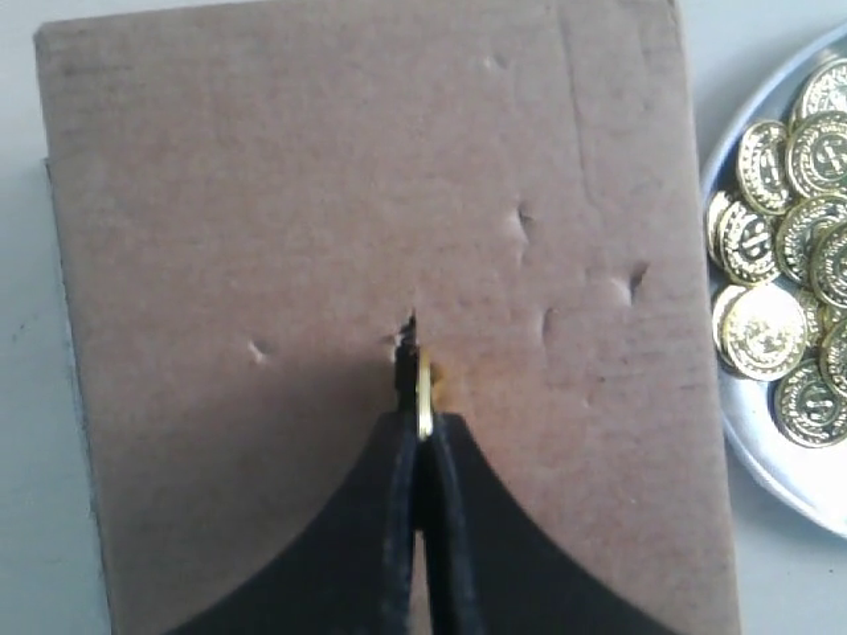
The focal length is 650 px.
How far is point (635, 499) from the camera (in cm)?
14.2
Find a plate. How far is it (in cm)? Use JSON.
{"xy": [807, 479], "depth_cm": 24.8}
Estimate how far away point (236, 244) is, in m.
0.135
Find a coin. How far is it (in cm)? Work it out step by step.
Location: (810, 410)
Edges: (784, 377), (833, 443)
Apparent size = √((833 − 784)² + (443 − 377)²) = 82 px
True size ≈ 3.2 cm
Depth = focal length × true size ÷ apparent size = 650 × 3.2 ÷ 82 = 25.4 cm
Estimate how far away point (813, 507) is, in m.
0.243
